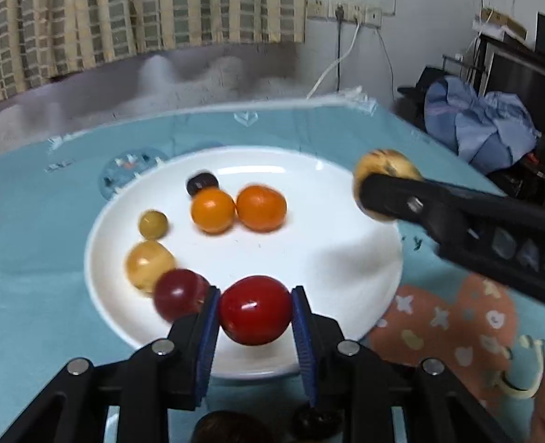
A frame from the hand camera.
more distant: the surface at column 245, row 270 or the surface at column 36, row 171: The surface at column 36, row 171.
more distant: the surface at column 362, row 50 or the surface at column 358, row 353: The surface at column 362, row 50.
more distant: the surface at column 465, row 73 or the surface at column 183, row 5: The surface at column 465, row 73.
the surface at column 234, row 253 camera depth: 0.236 m.
